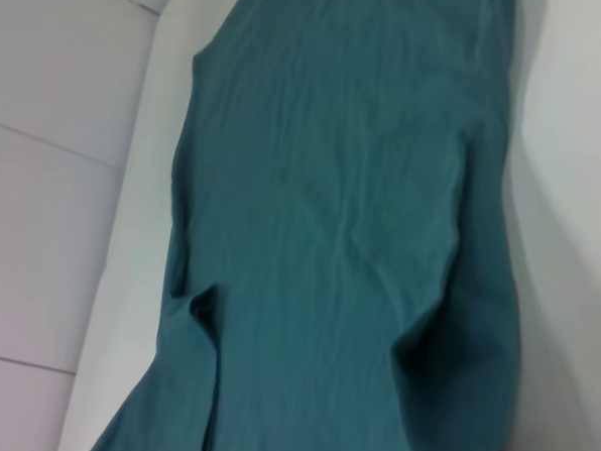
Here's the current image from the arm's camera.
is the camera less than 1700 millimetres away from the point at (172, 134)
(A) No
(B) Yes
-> (B) Yes
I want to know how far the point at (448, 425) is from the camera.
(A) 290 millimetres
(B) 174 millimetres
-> (A) 290 millimetres
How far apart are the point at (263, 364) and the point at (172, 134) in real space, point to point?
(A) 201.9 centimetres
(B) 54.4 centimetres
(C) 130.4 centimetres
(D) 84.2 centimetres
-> (B) 54.4 centimetres
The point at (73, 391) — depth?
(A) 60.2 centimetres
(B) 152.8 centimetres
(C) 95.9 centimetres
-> (C) 95.9 centimetres
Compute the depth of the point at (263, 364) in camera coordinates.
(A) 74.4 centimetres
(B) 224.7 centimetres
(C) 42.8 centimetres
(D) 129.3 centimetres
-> (C) 42.8 centimetres
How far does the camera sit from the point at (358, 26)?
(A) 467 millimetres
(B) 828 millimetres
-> (A) 467 millimetres
